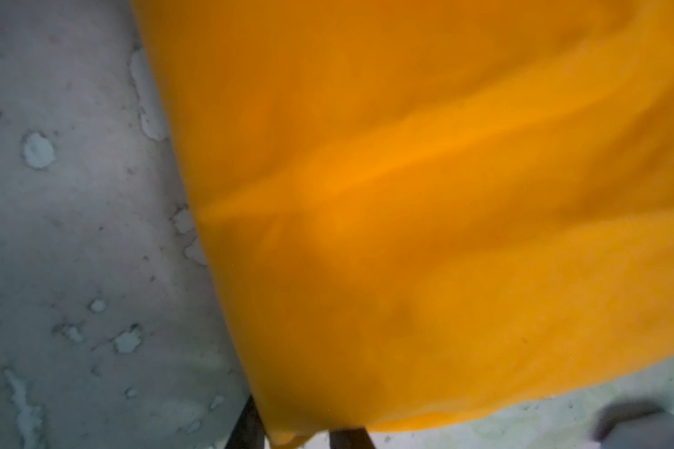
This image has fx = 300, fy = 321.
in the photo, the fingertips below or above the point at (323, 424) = above
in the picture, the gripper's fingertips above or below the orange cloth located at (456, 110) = below
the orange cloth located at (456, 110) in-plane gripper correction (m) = right by 0.03, up by 0.08
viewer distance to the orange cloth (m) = 0.06
